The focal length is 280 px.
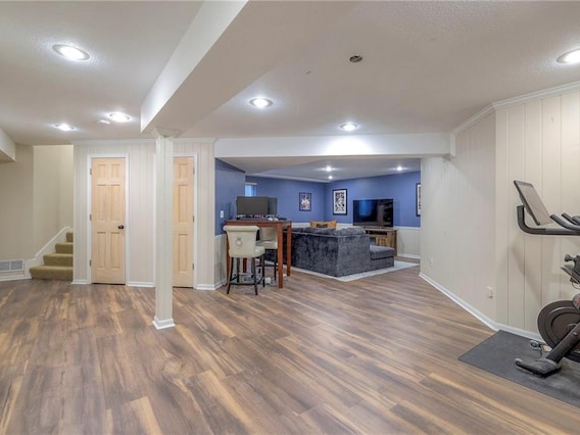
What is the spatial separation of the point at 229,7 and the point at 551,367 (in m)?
3.07

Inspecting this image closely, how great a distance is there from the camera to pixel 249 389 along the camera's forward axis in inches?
75.9

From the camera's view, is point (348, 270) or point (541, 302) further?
point (348, 270)

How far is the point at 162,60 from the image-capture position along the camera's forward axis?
214cm

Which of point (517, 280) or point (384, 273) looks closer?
point (517, 280)

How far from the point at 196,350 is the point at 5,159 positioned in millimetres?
5100

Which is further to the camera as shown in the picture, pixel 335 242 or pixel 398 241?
pixel 398 241

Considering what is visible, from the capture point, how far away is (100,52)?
6.71ft

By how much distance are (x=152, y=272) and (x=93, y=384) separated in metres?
2.74

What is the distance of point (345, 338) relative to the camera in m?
2.67

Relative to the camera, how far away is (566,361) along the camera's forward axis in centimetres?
220

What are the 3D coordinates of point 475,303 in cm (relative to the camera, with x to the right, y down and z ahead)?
(216, 100, 319)

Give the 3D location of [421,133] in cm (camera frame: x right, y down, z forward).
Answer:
(181, -116, 380)

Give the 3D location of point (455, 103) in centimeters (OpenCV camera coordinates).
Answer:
(168, -115, 277)

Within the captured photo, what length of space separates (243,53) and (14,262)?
6.02 m

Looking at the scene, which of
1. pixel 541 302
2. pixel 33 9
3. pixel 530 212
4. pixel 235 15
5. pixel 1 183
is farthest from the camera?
pixel 1 183

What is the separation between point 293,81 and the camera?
7.63 ft

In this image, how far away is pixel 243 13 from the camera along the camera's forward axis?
1167 mm

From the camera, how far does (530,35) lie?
1.67 metres

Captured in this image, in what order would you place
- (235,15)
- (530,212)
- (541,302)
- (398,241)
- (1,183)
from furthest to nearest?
1. (398,241)
2. (1,183)
3. (541,302)
4. (530,212)
5. (235,15)

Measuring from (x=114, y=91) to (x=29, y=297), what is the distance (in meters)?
3.28

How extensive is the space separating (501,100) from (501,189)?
2.85 feet

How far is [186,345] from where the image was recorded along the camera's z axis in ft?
8.49
